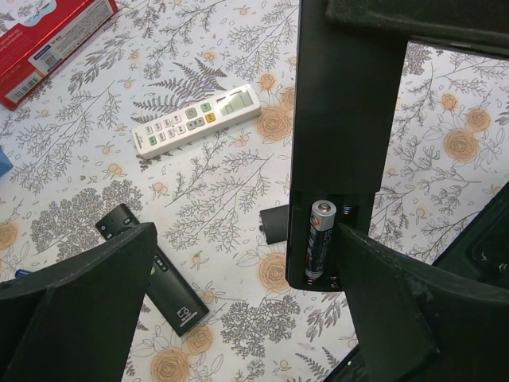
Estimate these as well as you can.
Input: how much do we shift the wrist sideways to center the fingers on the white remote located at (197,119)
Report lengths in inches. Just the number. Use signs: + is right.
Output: -2
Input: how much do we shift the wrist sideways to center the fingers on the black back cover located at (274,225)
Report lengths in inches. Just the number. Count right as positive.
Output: +1
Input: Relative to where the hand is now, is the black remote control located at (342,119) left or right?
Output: right
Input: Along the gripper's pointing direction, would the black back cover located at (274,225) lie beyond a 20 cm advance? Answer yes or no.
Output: no
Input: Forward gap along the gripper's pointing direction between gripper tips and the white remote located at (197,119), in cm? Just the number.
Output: 21
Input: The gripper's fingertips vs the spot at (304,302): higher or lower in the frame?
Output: higher
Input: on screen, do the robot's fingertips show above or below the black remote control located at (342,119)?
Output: below
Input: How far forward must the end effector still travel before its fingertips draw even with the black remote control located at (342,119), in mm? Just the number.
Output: 16
